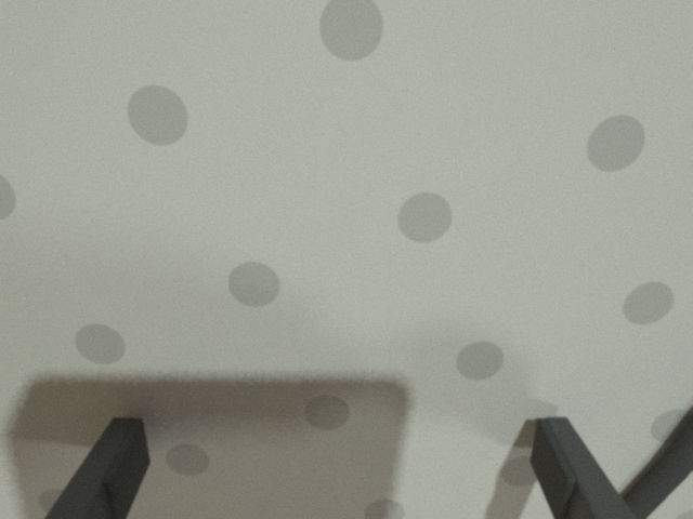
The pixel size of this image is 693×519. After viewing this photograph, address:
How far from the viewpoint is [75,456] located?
109 millimetres

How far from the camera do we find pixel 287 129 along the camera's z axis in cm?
8.1

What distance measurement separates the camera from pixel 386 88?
78mm

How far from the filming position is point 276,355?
9.9cm

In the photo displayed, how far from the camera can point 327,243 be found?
8.9cm

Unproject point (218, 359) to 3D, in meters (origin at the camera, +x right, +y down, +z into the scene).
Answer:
(-0.023, 0.018, 0.099)

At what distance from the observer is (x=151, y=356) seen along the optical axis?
0.323ft

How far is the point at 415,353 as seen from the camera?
9.9 centimetres

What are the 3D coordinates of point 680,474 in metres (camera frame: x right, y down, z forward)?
(0.065, 0.042, 0.106)

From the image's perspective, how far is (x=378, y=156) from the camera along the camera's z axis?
3.26 inches

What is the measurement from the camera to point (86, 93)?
78 millimetres

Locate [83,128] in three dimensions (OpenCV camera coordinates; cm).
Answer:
(-3.9, -1.9, 8.0)
